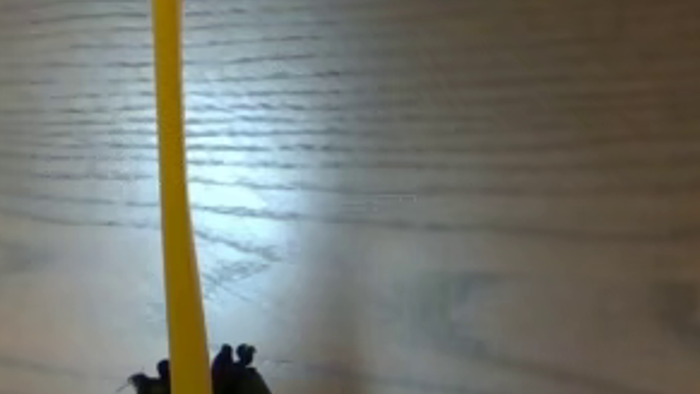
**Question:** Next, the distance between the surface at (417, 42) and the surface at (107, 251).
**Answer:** I get 13.5 centimeters.

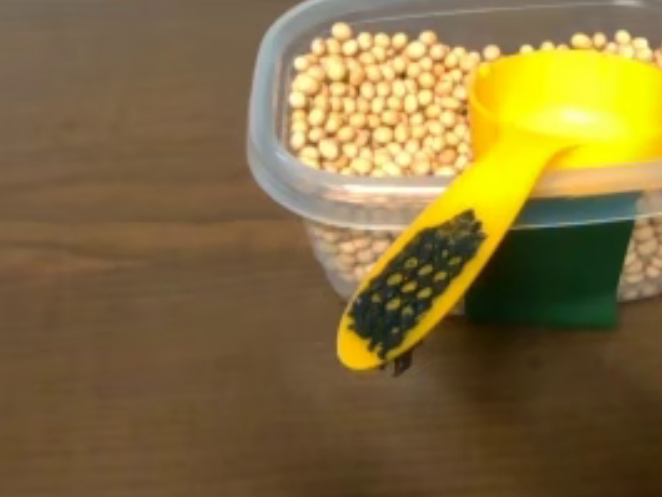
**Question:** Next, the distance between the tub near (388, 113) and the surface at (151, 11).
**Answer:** I get 23.0 centimeters.

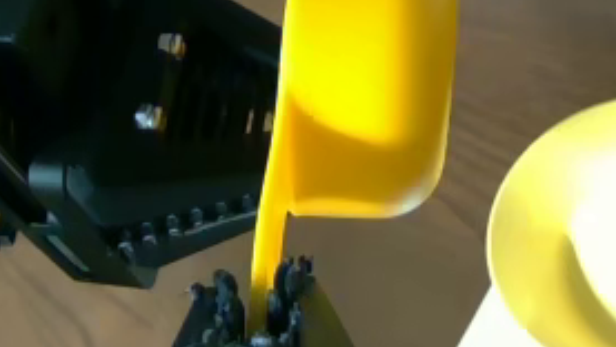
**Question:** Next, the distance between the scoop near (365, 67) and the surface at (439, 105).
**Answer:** I get 1.4 centimeters.

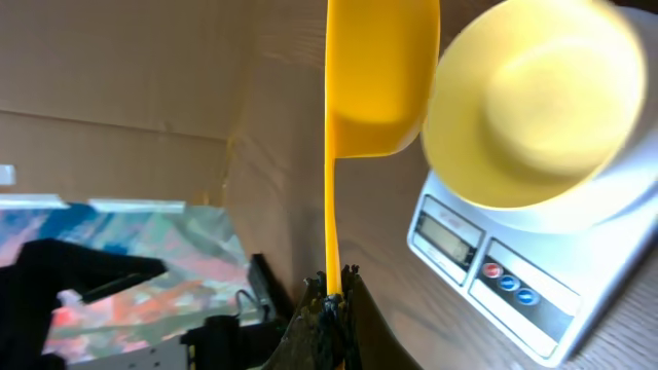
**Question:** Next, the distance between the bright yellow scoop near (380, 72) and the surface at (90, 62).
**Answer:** I get 85.2 centimeters.

